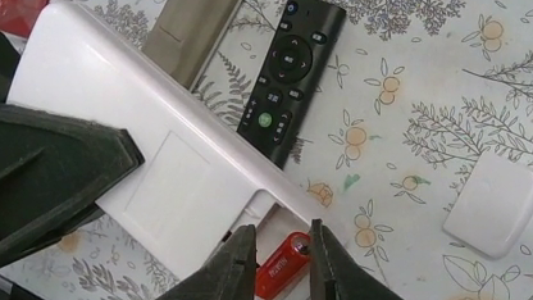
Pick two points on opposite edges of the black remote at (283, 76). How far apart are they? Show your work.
Real span: about 3.6 cm
Opposite edges: (263, 68), (315, 89)
Span in pixels = sqrt((315 - 263)^2 + (89 - 68)^2) = 56 px
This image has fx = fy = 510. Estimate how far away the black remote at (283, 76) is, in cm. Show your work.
Depth = focal length * real span / span in pixels = 510 * 3.6 / 56 = 32.8 cm
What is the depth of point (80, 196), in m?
0.17
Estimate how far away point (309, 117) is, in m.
0.32
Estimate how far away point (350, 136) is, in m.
0.30
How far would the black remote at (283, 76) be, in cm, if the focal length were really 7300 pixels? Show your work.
Depth = focal length * real span / span in pixels = 7300 * 3.6 / 56 = 469.3 cm
